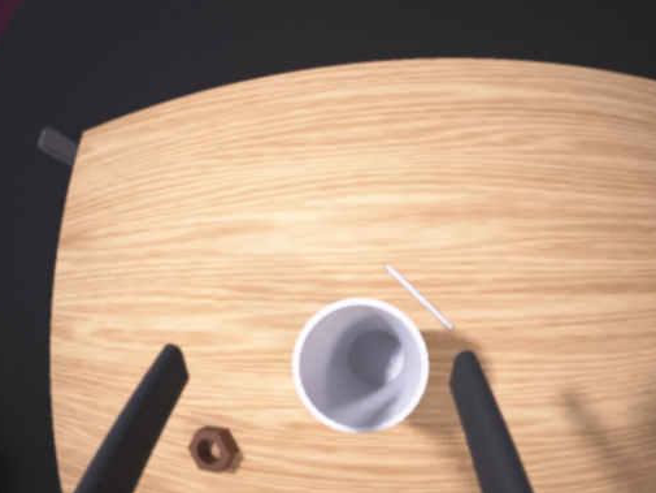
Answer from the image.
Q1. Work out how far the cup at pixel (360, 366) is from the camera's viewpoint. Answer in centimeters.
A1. 28.4 centimeters

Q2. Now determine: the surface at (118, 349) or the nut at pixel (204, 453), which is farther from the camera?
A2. the surface at (118, 349)

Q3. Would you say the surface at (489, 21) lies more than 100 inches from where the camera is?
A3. no

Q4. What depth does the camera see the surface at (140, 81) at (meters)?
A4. 1.607 meters

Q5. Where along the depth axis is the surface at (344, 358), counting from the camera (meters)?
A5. 0.279 meters

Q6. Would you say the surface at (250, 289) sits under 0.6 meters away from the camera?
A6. yes

